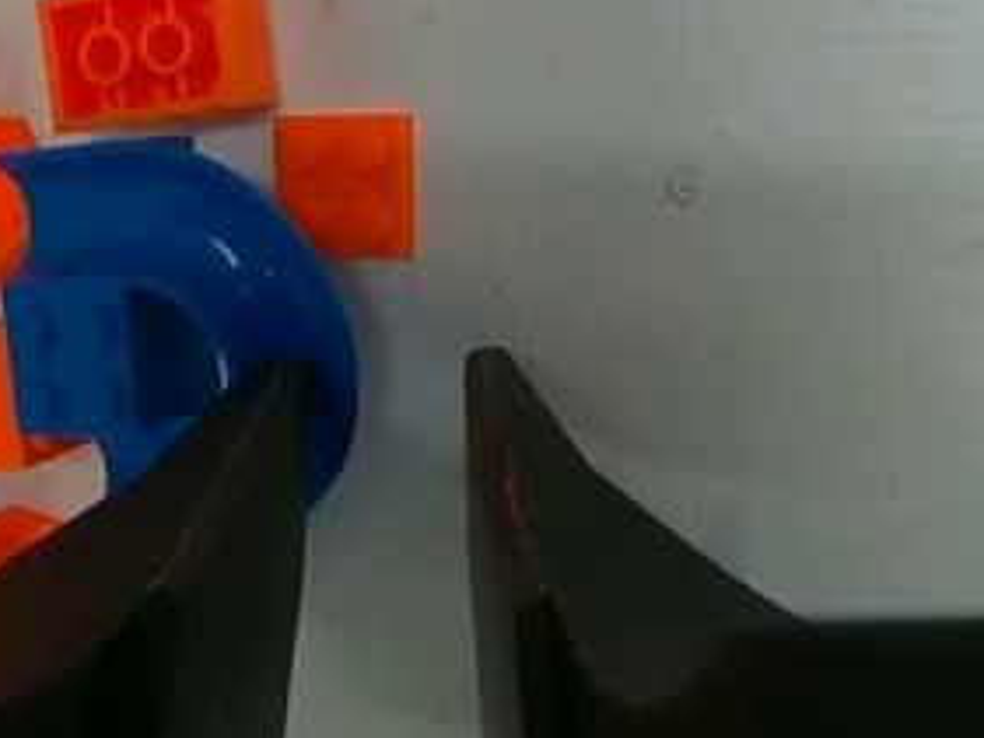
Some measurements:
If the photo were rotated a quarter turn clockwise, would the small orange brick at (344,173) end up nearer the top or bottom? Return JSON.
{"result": "top"}
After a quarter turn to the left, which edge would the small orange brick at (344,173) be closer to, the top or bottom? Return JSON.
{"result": "bottom"}
